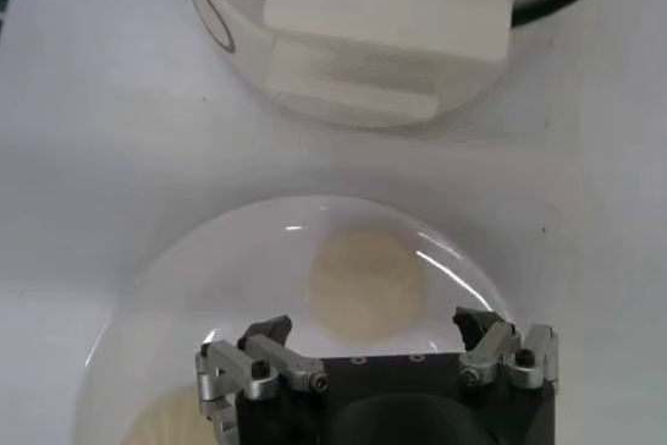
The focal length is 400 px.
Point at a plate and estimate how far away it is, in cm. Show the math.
Pixel: (227, 279)
Edge pixels: (96, 348), (460, 248)
Size in pixels = √((460 - 96)² + (348 - 248)²) = 377 px
Real size ≈ 27.7 cm
Distance = focal length · real size / size in pixels = 400 · 27.7 / 377 = 29.4 cm
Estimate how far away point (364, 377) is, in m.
0.151
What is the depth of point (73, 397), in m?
0.279
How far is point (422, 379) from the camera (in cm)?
14.8
